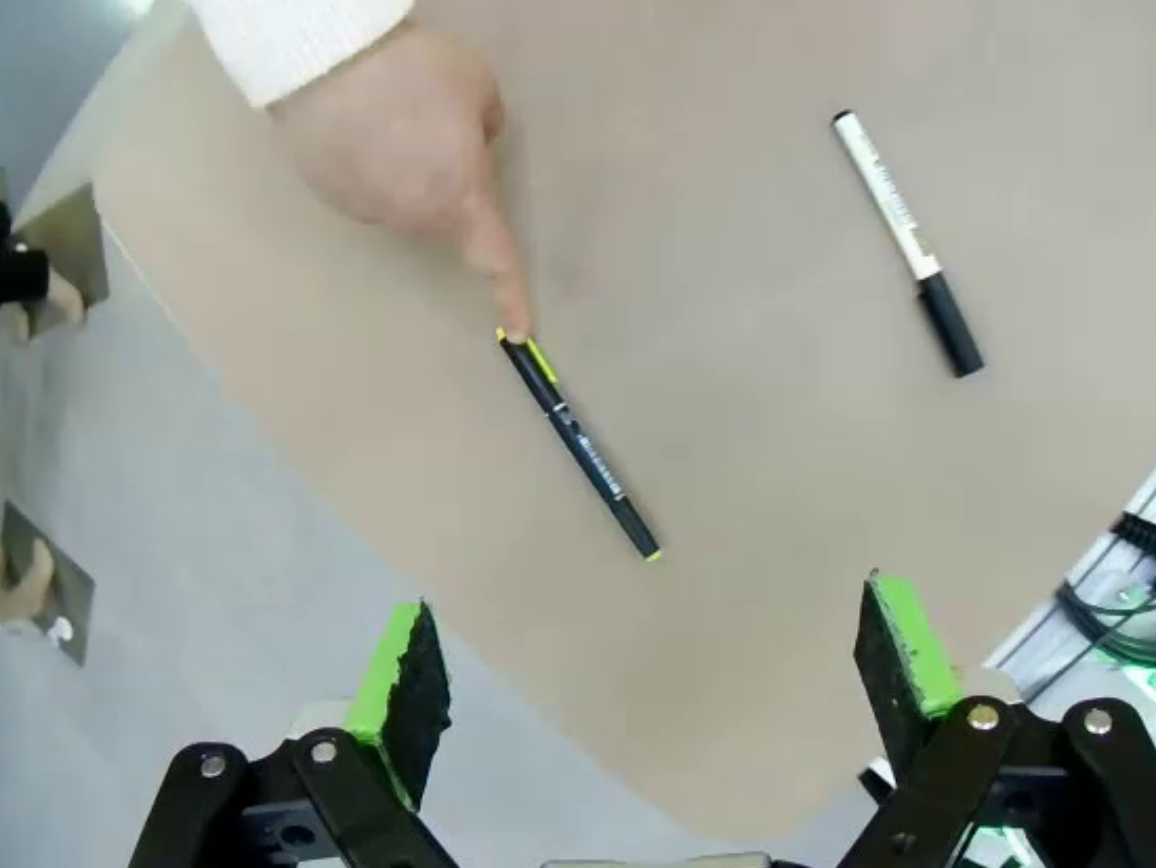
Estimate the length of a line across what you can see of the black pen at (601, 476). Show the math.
True size ~ 12.1 cm
Opposite edges: (518, 343), (653, 559)
Apparent size = sqrt((653 - 518)**2 + (559 - 343)**2) = 255 px
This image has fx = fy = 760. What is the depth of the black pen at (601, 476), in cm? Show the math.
Distance from the camera = focal length * true size / apparent size = 760 * 12.1 / 255 = 36.1 cm
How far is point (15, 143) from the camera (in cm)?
143.1
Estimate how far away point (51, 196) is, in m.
1.406
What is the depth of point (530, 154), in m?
0.363
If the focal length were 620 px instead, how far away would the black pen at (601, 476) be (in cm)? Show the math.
Distance from the camera = focal length * true size / apparent size = 620 * 12.1 / 255 = 29.4 cm
